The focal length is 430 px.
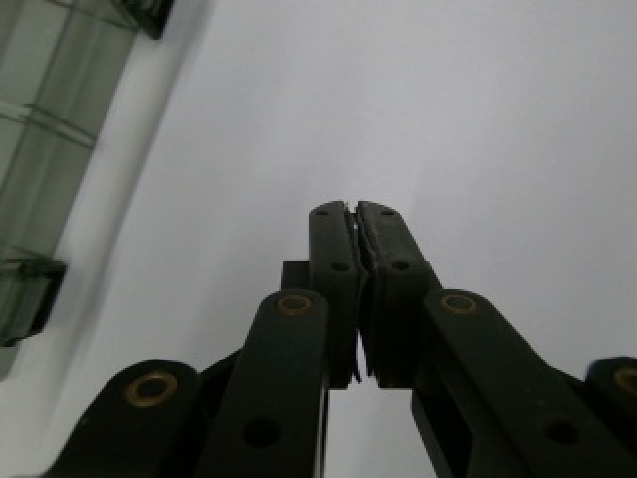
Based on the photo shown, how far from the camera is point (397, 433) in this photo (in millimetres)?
166

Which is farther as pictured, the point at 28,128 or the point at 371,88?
the point at 371,88

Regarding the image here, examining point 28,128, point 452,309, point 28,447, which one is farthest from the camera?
point 28,447

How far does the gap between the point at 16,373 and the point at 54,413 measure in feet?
0.07

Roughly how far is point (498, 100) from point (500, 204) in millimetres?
41

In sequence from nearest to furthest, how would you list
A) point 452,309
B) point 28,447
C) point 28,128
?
1. point 452,309
2. point 28,128
3. point 28,447

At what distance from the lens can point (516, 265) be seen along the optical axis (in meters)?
0.17

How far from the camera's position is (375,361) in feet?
0.28

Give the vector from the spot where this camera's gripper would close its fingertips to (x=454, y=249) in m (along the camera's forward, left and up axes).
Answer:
(0.057, -0.042, -0.002)

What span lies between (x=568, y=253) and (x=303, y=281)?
0.426 feet

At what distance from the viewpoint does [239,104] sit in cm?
16.8

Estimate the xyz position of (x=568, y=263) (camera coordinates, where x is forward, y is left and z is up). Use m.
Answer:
(0.170, -0.099, -0.010)

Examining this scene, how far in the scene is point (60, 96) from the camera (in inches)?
5.43

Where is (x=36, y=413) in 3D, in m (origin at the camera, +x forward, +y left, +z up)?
(0.164, 0.107, -0.066)

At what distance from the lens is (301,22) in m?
0.17

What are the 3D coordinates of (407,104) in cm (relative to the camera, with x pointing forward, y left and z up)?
(17.0, -3.5, 5.3)

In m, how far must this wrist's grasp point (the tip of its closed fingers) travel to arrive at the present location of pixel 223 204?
0.07

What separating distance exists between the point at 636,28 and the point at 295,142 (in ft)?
0.48

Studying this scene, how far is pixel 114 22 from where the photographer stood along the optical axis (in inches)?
6.55

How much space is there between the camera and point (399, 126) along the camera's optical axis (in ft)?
0.56

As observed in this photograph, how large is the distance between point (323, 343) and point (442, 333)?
1.9 centimetres

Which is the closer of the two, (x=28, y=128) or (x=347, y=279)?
(x=347, y=279)

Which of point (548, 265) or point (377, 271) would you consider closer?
point (377, 271)

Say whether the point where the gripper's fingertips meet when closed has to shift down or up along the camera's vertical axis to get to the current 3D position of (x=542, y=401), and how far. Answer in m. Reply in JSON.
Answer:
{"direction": "down", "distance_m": 0.018}

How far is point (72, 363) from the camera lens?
164 mm

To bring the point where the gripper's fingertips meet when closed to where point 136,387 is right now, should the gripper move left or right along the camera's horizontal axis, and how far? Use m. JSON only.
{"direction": "left", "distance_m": 0.035}

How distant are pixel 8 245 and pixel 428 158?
0.15 m
